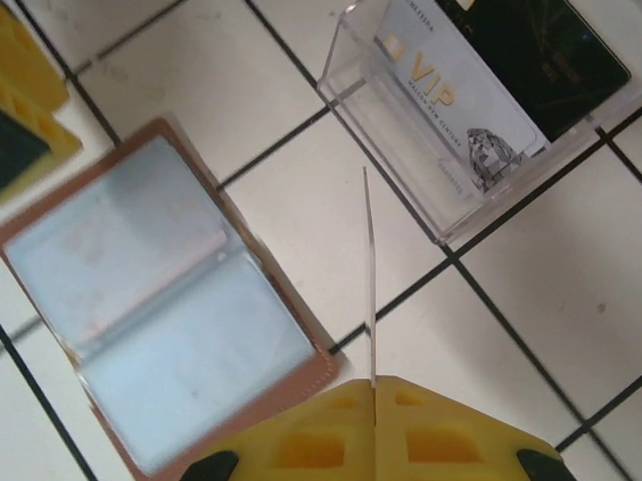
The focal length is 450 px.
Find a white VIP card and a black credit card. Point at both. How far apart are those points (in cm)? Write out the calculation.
White VIP card: pixel (482, 124), depth ≈ 18.8 cm
Black credit card: pixel (532, 39), depth ≈ 18.1 cm
Offset in the image plane ≈ 3.8 cm
Depth offset = 18.8 - 18.1 = 0.7 cm
Total distance = sqrt(offset in the image plane^2 + depth offset^2) = sqrt(3.8^2 + 0.7^2) = 3.9 cm
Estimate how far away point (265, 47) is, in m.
0.238
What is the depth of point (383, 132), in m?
0.228
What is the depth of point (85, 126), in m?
0.234
